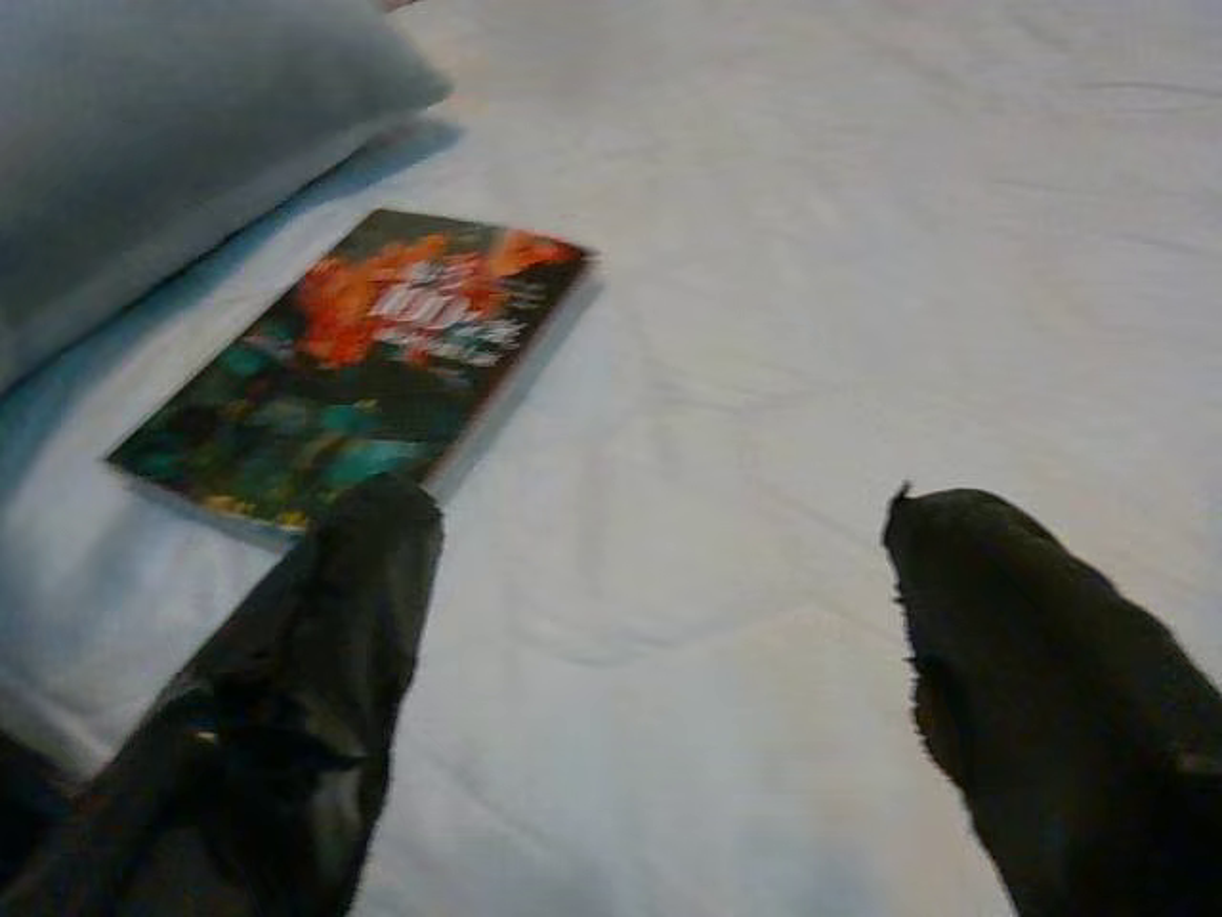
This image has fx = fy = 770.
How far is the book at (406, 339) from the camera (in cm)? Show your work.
Physical size ≈ 20.7 cm
Edges: (216, 516), (523, 232)
Apparent size = √((523 − 216)² + (516 − 232)²) = 418 px
Distance = focal length × physical size ÷ apparent size = 770 × 20.7 ÷ 418 = 38.1 cm
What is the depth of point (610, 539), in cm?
31.0
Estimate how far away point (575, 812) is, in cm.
25.6
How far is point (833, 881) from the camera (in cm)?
23.8
